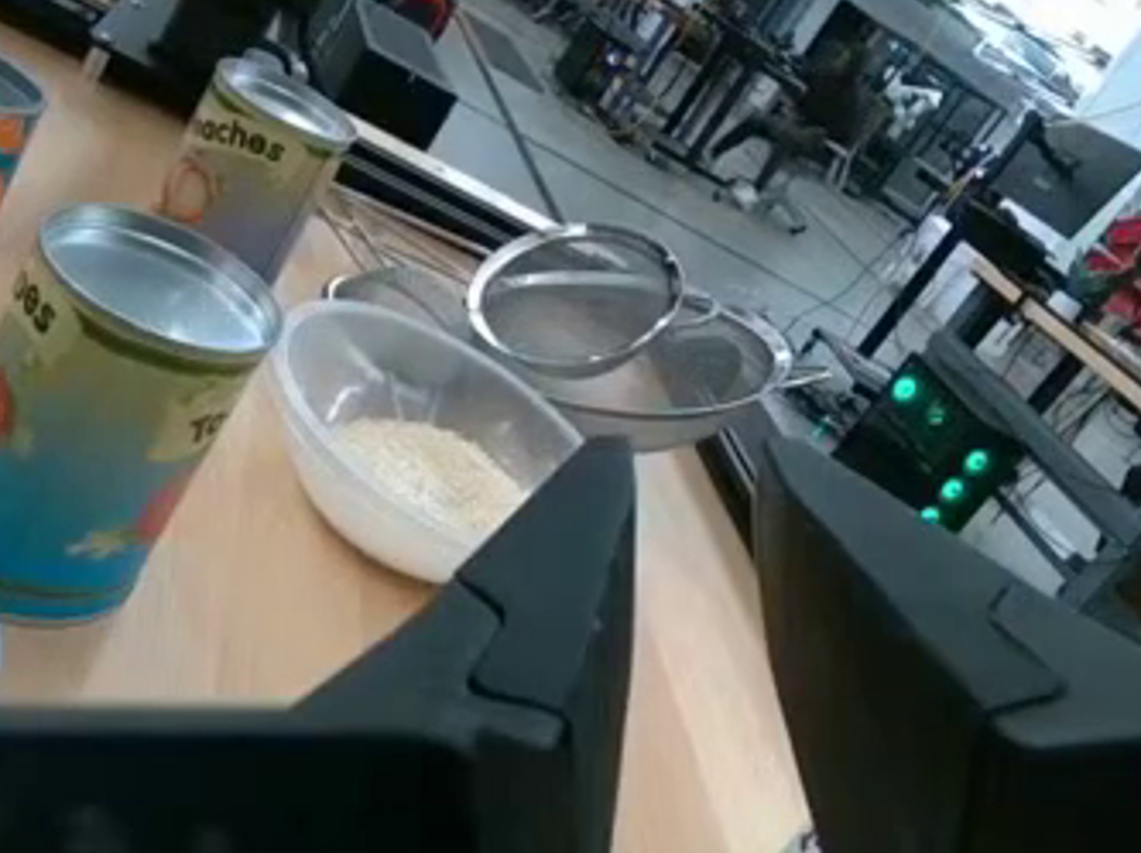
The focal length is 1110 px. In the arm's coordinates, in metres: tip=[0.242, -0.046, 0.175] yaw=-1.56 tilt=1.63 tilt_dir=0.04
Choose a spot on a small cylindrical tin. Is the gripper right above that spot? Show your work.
Small cylindrical tin: at (142, 323)
Spot straight below the gripper: below the image
Gap right in the image ≈ -0.083 m
Gap up in the image ≈ 0.154 m
Image right, in the arm's axes = (cos(yaw), sin(yaw)) = (cos(-1.56), sin(-1.56)) = (0.011, -1.000)
Image up, in the arm's axes = (-sin(yaw), cos(yaw)) = (1.000, 0.011)
Move = gap right × image right + gap up × image up = -0.083 × (0.011, -1.000) + 0.154 × (1.000, 0.011) = (0.153, 0.085) m
Target = tip + move = (0.242, -0.046) + (0.153, 0.085) = (0.395, 0.039) m
Distance to move = √(0.153² + 0.085²) = 0.175 m
Lined up (within 0.02 m)? 0.175 ≥ 0.02, so no
